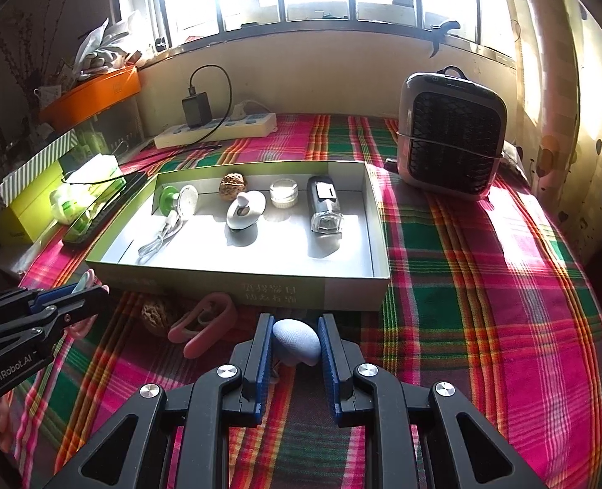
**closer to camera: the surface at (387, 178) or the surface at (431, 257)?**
The surface at (431, 257)

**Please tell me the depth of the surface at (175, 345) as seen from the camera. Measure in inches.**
About 5.9 in

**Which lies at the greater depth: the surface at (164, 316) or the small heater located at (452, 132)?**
The small heater located at (452, 132)

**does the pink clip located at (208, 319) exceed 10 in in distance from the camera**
No

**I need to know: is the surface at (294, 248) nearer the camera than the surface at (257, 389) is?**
No

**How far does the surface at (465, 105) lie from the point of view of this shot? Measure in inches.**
About 7.0 in

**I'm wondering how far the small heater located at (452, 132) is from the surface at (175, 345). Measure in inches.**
About 11.7 in

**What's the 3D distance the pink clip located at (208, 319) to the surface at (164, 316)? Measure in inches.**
About 1.2 in

